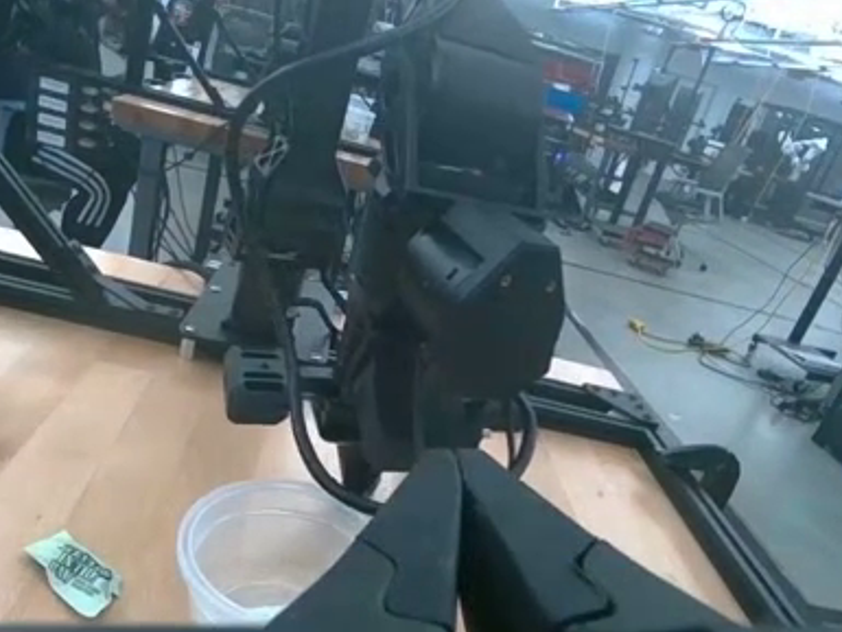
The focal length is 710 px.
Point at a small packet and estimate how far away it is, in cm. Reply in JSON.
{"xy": [86, 582], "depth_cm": 34.6}
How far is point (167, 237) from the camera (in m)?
2.050
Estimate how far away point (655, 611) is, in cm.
6.2
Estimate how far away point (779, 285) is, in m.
4.472
